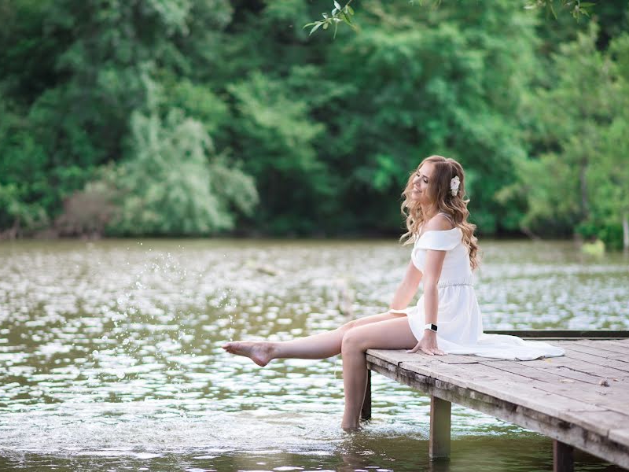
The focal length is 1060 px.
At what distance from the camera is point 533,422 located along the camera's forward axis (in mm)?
4976

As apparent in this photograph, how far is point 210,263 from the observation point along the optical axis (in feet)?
87.6

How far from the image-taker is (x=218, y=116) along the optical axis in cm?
4799

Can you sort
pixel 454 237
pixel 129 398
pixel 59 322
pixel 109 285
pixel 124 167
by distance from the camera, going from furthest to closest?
pixel 124 167 → pixel 109 285 → pixel 59 322 → pixel 129 398 → pixel 454 237

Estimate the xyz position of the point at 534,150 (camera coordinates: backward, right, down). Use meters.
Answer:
(-50.98, 10.56, -4.10)

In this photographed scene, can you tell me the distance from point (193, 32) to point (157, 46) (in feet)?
13.0

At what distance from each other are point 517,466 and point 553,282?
14.5 meters

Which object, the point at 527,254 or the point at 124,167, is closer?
the point at 527,254

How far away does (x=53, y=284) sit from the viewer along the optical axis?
65.0 ft

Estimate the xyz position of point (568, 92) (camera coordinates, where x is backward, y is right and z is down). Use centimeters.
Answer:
(-3743, 898, -506)

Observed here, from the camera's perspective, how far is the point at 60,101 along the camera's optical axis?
1756 inches

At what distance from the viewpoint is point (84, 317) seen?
1460 cm

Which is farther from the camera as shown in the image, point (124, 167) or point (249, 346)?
point (124, 167)

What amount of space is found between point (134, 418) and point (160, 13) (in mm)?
37133

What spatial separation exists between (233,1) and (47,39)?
9.81 metres

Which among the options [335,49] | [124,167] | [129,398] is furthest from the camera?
[335,49]

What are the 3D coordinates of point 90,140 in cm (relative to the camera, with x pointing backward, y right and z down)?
(-4483, -947, -403)

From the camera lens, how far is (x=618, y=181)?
116ft

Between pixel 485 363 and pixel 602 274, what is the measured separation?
668 inches

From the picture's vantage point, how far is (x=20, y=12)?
46.5m

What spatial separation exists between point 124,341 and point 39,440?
5.48m

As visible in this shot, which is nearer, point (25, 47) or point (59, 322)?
point (59, 322)

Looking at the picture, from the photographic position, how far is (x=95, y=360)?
10698 mm
